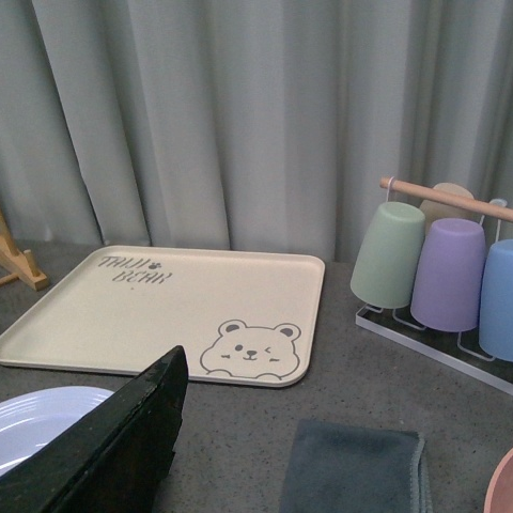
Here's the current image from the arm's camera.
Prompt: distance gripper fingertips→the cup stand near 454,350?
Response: 42.8 centimeters.

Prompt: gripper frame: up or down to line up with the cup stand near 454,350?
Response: Down.

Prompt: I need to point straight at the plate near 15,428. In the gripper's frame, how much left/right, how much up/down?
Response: Left 29.2 centimeters and down 26.1 centimeters.

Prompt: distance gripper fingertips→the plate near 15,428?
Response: 43.3 centimeters.

